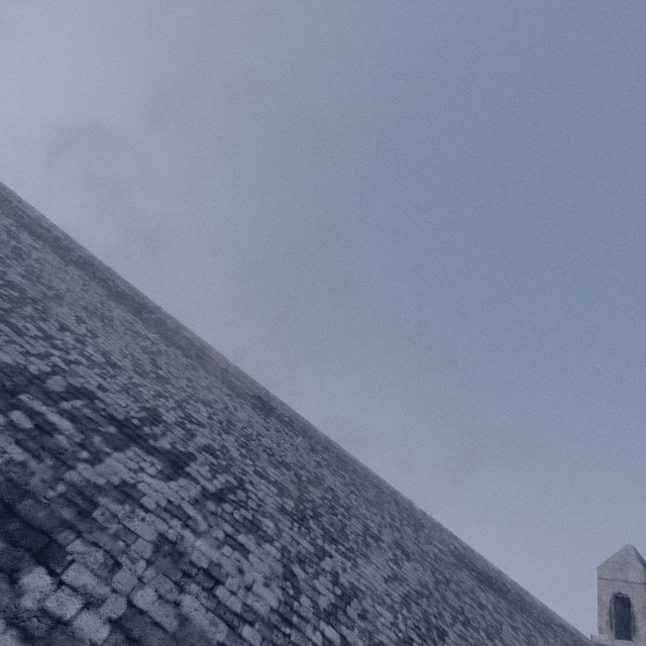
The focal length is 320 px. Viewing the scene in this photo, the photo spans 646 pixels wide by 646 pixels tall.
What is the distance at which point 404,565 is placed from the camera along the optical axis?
7285 millimetres

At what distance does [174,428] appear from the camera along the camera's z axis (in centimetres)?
626

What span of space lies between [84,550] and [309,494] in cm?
465

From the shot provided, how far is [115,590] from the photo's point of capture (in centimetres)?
341

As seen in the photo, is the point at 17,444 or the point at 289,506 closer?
the point at 17,444

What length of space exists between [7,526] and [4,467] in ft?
2.42

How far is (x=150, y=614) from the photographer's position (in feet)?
11.3

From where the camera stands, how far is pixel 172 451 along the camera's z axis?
567 centimetres

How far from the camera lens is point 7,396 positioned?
4.53m

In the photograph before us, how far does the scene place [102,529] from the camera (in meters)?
3.82

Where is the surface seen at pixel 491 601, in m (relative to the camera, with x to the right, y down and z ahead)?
(4.41, 7.30, 8.48)

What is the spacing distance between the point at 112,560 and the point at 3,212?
36.3 feet

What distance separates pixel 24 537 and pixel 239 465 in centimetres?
362

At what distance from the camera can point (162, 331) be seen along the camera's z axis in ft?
32.4

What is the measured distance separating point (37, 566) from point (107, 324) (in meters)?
6.05

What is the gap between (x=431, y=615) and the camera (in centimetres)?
638

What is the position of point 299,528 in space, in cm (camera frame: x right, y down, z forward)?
(-45, 387, 608)

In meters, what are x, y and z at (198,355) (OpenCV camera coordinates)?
(-3.85, 1.01, 9.98)

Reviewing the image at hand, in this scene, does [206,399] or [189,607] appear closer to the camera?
[189,607]

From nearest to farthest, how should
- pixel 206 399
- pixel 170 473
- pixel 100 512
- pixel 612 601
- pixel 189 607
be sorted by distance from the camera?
pixel 189 607, pixel 100 512, pixel 170 473, pixel 206 399, pixel 612 601

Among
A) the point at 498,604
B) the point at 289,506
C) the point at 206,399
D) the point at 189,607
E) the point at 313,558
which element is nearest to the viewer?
the point at 189,607

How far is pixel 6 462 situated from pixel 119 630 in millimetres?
2266

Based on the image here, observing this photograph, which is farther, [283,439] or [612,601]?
[612,601]
